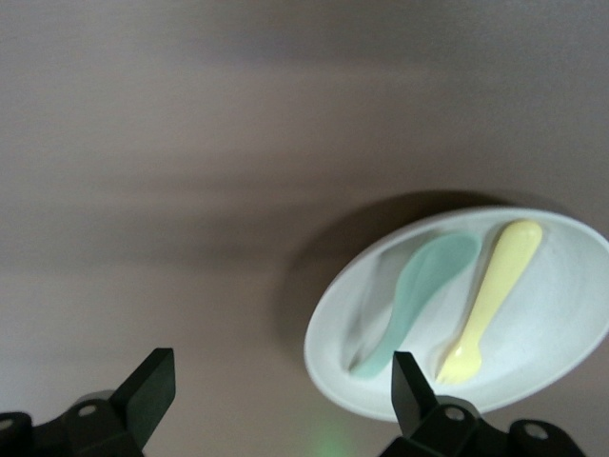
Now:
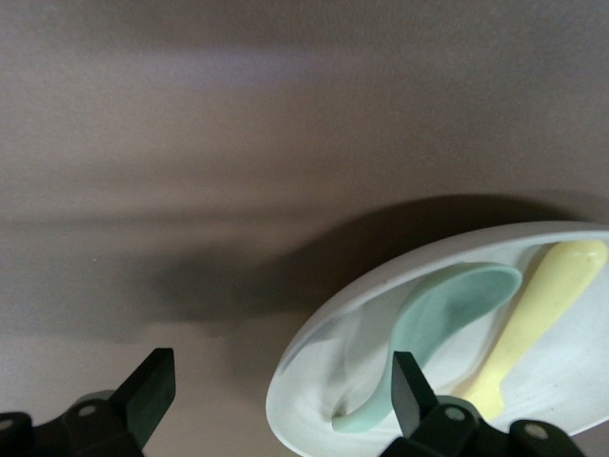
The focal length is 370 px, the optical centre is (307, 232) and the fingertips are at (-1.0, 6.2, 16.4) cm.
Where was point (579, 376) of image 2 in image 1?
[540, 343]
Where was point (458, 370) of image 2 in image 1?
[446, 331]
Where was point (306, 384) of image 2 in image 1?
[330, 336]
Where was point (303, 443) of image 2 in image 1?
[330, 384]
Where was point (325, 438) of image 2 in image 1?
[345, 387]
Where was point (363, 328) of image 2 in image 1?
[375, 289]
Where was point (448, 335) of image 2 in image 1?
[435, 291]
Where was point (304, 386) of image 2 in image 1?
[330, 334]
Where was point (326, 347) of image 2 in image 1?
[347, 302]
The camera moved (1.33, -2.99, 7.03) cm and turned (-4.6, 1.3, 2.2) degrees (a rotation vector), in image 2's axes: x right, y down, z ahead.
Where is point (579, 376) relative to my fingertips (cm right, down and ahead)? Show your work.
Same point in image 1: (540, 343)
Lens distortion: small
With the camera's turn undone = (540, 343) rotated by (4.6, -1.3, -2.2) degrees = (527, 302)
Disparity in y = 302 − 376 = -74 px
Pixels from centre = 302 − 232 = 70 px
Depth = (focal length × move down − pixels from centre × move ahead) / disparity = (370 × (-2.99) − 70 × 7.03) / (-74) = (-1106.3 − 492.1) / (-74) = -1598.4 / (-74) = 21.6 cm
Right of the camera ≈ 16.0 cm
Down from the camera ≈ 8.5 cm
From the fingertips = (right, down, depth) − fingertips = (16.0, 8.5, 21.6) − (-1.0, 6.2, 16.4) = (17.0, 2.3, 5.2) cm
Between the fingers? no
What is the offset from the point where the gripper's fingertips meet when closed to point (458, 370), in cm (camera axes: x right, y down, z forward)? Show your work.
Same point in image 1: (446, 331)
Lens distortion: small
With the camera's turn undone = (446, 331) rotated by (4.6, -1.3, -2.2) degrees = (437, 294)
Disparity in y = 294 − 370 = -76 px
Pixels from centre = 294 − 232 = 62 px
Depth = (focal length × move down − pixels from centre × move ahead) / disparity = (370 × (-2.99) − 62 × 7.03) / (-76) = (-1106.3 − 435.86) / (-76) = -1542.16 / (-76) = 20.3 cm
Right of the camera = (x − centre x) × depth / focal length = (458 − 307) × 20.3 / 370 = 8.3 cm
Down from the camera = (y − centre y) × depth / focal length = (370 − 232) × 20.3 / 370 = 7.6 cm
From the fingertips = (right, down, depth) − fingertips = (8.3, 7.6, 20.3) − (-1.0, 6.2, 16.4) = (9.3, 1.4, 3.9) cm
Between the fingers? no
